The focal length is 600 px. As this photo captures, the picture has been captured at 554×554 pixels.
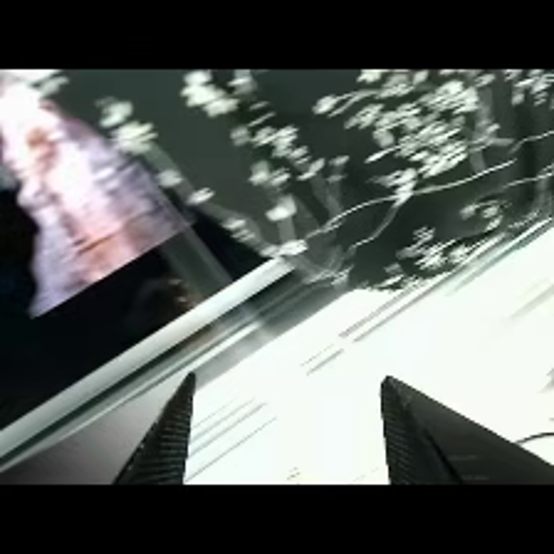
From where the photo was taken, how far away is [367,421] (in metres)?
0.37

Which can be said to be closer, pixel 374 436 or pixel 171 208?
pixel 171 208

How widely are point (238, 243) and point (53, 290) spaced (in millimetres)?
86

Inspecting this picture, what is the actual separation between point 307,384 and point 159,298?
10.4cm

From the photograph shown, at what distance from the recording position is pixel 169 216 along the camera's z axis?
0.26 meters

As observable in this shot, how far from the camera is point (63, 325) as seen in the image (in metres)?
0.26

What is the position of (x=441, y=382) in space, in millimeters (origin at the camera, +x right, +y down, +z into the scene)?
(118, 61, 387)

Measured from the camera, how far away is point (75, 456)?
288 mm

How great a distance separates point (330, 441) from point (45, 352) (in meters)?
0.18

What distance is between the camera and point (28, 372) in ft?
0.86

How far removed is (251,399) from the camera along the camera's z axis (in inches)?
12.59

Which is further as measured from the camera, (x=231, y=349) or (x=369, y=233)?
(x=231, y=349)

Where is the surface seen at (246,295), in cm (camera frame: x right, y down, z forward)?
(-0.8, 0.3, 29.5)

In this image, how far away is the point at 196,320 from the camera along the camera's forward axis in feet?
0.95

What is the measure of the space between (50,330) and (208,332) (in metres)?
0.08

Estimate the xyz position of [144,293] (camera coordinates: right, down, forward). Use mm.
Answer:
(-54, 2, 271)

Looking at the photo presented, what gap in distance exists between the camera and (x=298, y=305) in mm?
306

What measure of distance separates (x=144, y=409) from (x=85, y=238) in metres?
0.10

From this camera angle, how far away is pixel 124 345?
10.98 inches

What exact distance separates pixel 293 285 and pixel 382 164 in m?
0.11

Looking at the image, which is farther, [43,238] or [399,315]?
[399,315]
